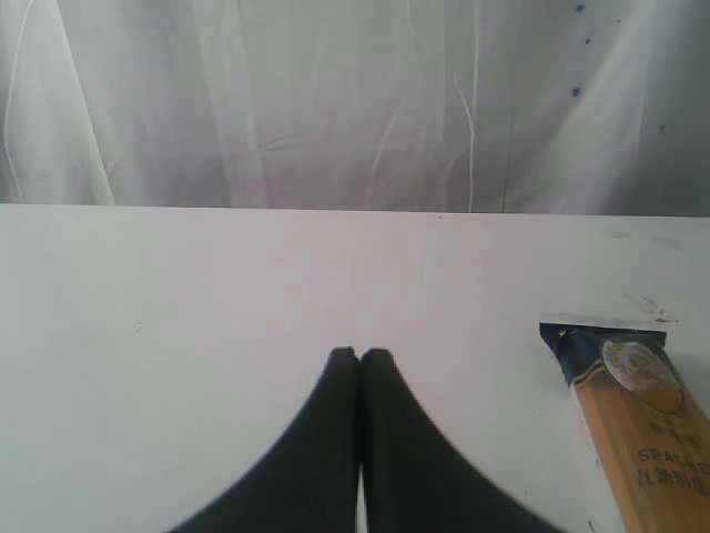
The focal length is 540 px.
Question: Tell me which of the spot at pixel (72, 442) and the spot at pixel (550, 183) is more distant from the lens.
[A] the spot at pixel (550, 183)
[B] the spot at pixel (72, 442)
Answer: A

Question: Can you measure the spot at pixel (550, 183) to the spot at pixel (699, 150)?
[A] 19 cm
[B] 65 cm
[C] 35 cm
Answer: A

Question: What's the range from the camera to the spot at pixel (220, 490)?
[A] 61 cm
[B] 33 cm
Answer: B

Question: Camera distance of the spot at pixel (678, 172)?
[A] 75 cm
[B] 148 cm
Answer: A

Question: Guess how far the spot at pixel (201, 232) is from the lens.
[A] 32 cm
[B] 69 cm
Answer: B

